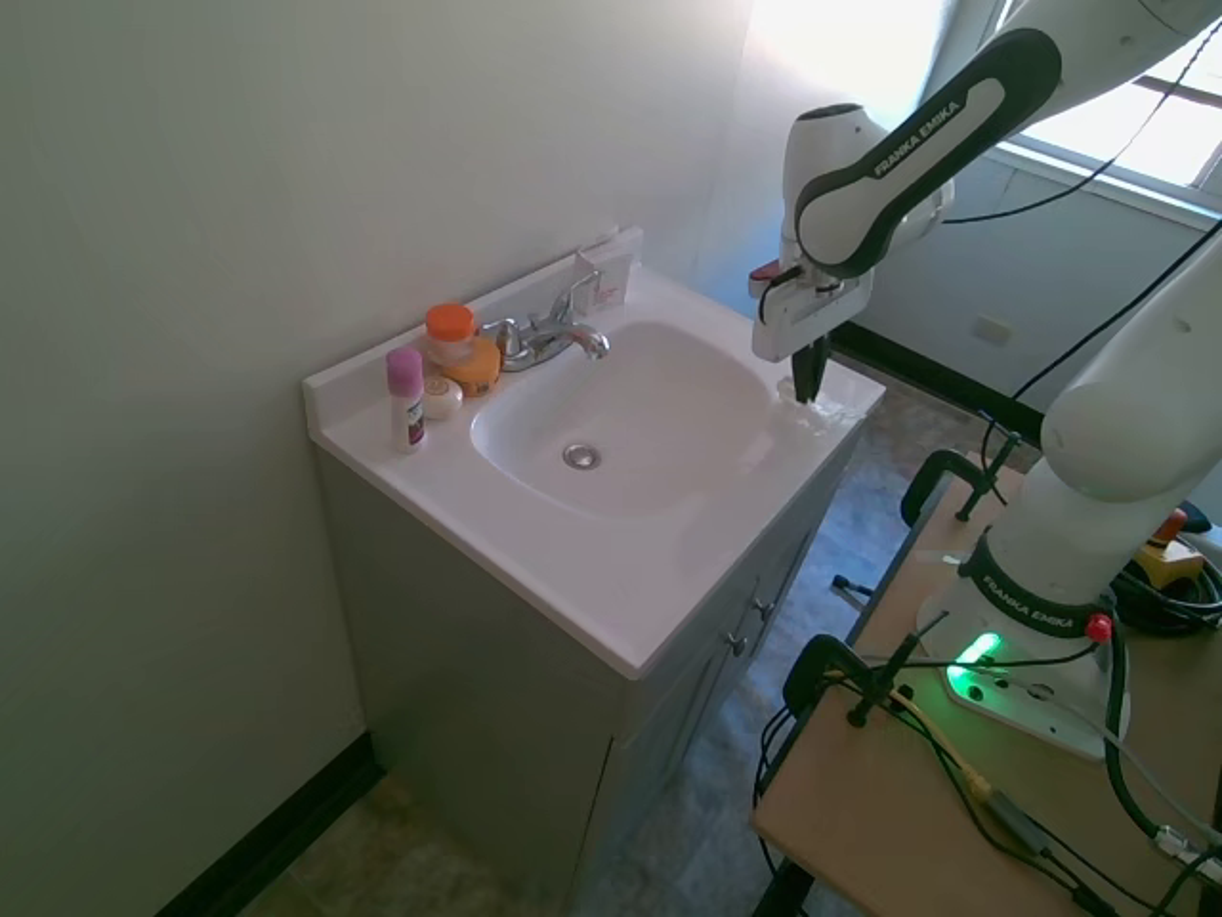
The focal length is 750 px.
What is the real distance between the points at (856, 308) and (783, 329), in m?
0.153
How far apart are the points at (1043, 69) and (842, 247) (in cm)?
19.8
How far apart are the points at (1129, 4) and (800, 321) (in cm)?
40.2
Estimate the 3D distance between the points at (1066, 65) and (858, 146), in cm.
22.0
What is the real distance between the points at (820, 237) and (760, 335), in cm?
16.6
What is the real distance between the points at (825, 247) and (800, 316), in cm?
16.3
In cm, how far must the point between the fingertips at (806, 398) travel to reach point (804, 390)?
2.7
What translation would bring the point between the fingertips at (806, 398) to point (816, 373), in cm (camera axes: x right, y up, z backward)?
0.6, 3.0, 2.4
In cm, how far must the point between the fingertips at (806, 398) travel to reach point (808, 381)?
4.2
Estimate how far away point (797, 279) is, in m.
0.852
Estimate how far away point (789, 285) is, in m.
0.848
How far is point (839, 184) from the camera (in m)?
0.683
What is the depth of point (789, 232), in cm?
83.5
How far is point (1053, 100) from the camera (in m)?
0.573
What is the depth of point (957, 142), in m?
0.608
